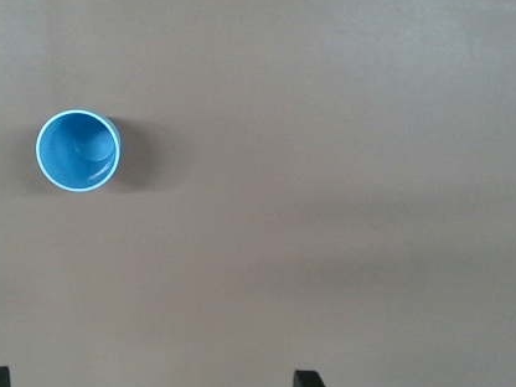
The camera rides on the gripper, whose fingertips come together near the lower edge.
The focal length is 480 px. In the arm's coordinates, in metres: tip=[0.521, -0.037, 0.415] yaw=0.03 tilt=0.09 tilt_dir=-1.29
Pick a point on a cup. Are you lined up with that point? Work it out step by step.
Cup: at (78, 144)
Where the gripper would land: (167, 184)
Offset right in the picture ≈ -0.100 m
Offset up in the picture ≈ 0.049 m
Picture right, in the arm's axes = (cos(yaw), sin(yaw)) = (cos(0.03), sin(0.03)) = (1.000, 0.030)
Picture up, in the arm's axes = (-sin(yaw), cos(yaw)) = (-0.030, 1.000)
Move = offset right × picture right + offset up × picture up = -0.100 × (1.000, 0.030) + 0.049 × (-0.030, 1.000) = (-0.101, 0.046) m
Goal = tip + move = (0.521, -0.037) + (-0.101, 0.046) = (0.420, 0.009) m
Distance to move = √((-0.101)² + 0.046²) = 0.111 m
Lined up (within 0.02 m)? 0.111 ≥ 0.02, so no
